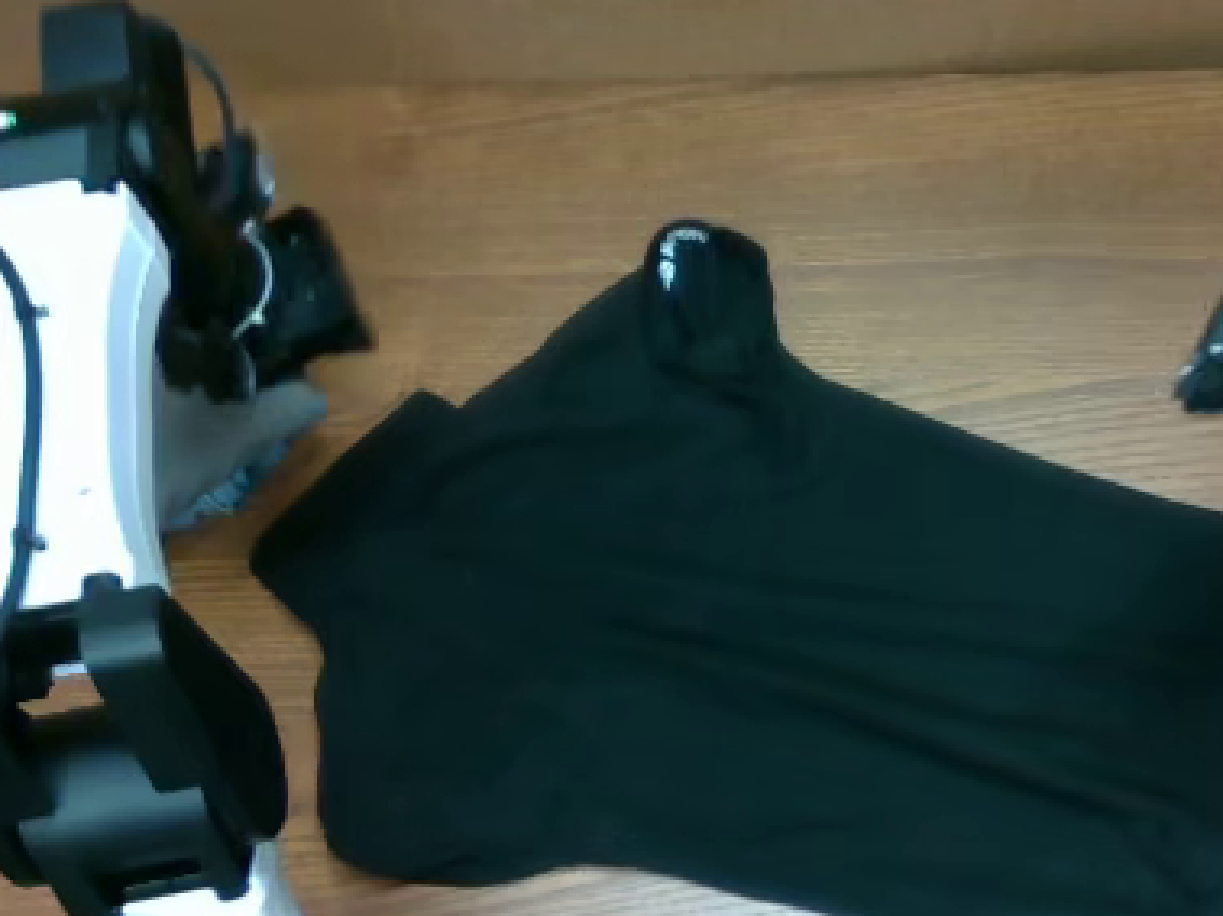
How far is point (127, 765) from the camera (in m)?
0.519
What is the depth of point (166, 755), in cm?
50.2
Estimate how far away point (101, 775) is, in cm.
51.8
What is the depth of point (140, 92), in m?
0.598
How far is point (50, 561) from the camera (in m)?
0.490
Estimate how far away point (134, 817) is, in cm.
51.9
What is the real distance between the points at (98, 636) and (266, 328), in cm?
29.9
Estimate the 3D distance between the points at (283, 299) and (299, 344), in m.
0.024
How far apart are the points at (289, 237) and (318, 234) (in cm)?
1.6
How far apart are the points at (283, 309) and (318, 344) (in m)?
0.028
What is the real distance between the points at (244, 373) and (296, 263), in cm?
6.2
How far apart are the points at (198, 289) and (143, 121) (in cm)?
10.7
